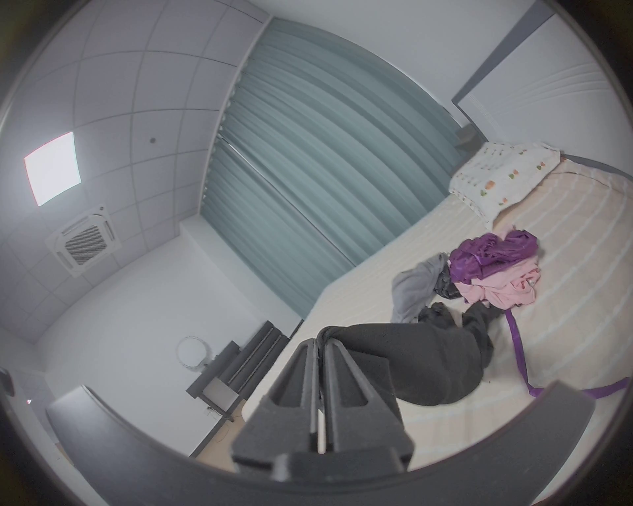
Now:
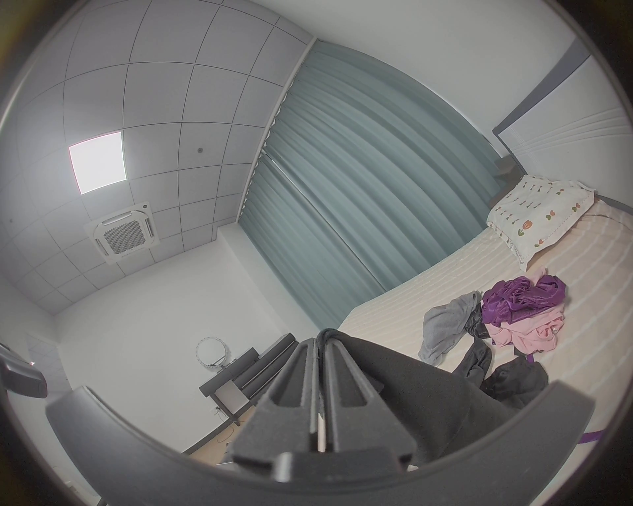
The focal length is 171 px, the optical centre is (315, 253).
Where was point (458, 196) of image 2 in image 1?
[420, 167]
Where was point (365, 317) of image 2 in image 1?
[337, 294]
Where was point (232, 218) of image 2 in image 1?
[193, 210]
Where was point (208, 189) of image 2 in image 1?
[165, 182]
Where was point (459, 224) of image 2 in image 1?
[423, 195]
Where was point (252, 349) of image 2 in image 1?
[232, 342]
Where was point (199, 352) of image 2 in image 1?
[179, 355]
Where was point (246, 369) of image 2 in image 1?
[229, 364]
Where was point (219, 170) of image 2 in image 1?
[174, 160]
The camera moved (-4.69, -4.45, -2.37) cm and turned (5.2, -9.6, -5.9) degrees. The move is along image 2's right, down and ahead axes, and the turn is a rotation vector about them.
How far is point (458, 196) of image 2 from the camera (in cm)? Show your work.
In image 1: (420, 167)
Lens distortion: too large to triangulate
Depth by eye: about 112.3 cm
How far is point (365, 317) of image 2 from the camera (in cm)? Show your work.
In image 1: (337, 294)
Lens distortion: small
Corrected for the turn = (337, 294) rotated by (-5.2, 9.6, 5.9) degrees = (363, 316)
Disparity in x = 363 - 365 = -2 px, too small to triangulate
Depth by eye: about 136.5 cm
